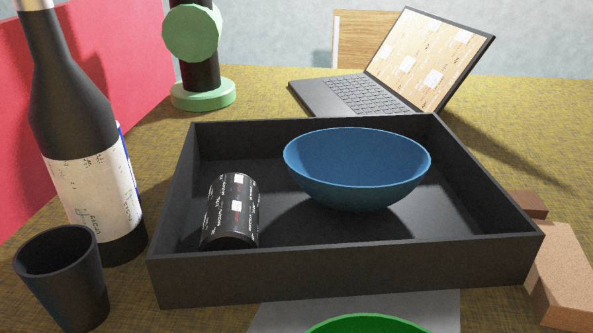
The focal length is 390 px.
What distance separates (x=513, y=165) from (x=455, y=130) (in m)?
0.138

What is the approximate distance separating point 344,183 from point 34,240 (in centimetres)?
38.1

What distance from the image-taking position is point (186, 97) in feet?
2.672

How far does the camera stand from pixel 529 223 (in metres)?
0.413

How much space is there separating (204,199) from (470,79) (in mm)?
765

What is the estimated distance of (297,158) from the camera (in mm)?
562

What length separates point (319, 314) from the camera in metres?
0.404

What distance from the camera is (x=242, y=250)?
380 mm

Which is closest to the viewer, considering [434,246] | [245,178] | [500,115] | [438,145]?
[434,246]

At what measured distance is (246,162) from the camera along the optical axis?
65.5 cm

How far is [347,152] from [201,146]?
9.39 inches

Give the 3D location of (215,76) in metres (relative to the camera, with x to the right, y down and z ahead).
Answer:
(-0.174, -0.194, 0.837)

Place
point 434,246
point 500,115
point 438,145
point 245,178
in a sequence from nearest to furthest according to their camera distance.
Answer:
point 434,246, point 245,178, point 438,145, point 500,115

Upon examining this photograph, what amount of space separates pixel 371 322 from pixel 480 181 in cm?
27.0

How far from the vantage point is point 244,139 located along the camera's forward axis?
0.641 m

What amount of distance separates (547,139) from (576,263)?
0.375 meters

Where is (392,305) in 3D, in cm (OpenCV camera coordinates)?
(10.2, 14.8, 41.3)

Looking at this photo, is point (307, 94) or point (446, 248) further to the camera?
point (307, 94)

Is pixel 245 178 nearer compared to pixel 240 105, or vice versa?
pixel 245 178

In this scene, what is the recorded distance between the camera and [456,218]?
52.9cm

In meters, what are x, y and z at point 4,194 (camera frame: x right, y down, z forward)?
(-0.460, 0.044, 0.612)

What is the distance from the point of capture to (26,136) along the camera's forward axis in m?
0.646

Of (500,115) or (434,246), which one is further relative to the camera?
(500,115)
